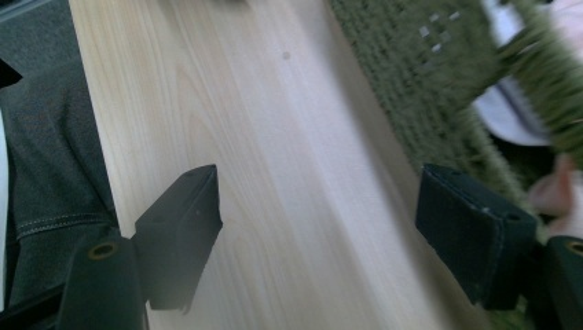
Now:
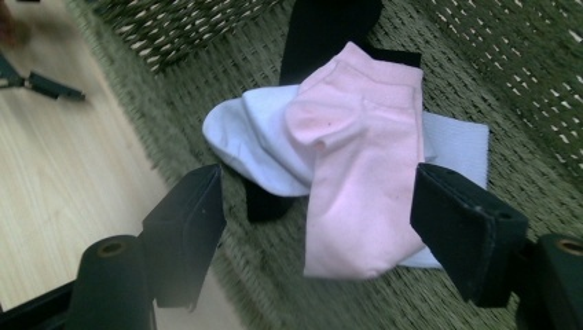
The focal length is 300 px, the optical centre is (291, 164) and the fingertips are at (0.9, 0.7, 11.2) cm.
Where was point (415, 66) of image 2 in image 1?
out of view
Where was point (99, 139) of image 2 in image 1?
[252, 45]
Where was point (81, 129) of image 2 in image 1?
[233, 30]
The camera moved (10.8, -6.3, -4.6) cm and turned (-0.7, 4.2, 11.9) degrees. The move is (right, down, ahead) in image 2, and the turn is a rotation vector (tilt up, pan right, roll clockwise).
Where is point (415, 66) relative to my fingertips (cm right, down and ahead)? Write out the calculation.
Same point in image 1: out of view, so can't triangulate
Depth by eye ~ 25.3 cm
Right of the camera = (x - centre x) * depth / focal length = (415 - 291) * 25.3 / 300 = 10.5 cm
Down from the camera = (y - centre y) * depth / focal length = (66 - 164) * 25.3 / 300 = -8.3 cm
From the fingertips = (right, down, depth) - fingertips = (10.5, -8.3, 25.3) - (0.9, 0.7, 11.2) = (9.6, -9.0, 14.1) cm
Between the fingers? no
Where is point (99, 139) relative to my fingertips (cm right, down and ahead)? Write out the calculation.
Same point in image 1: (252, 45)
Lens distortion: small
Without the rotation = (252, 45) rotated by (0.7, -4.2, -11.9) degrees = (205, 52)
Parallax in x = 205 - 99 = 106 px
Pixels from centre = 205 - 291 = -86 px
Depth = (focal length * move right - pixels from centre * move ahead) / parallax = (300 * 10.8 - (-86) * (-4.6)) / 106 = (3240 - 395.6) / 106 = 2844.4 / 106 = 26.8 cm
Right of the camera ~ -17.3 cm
Down from the camera ~ -2.3 cm
From the fingertips = (right, down, depth) - fingertips = (-17.3, -2.3, 26.8) - (0.9, 0.7, 11.2) = (-18.2, -3.0, 15.6) cm
Between the fingers? no
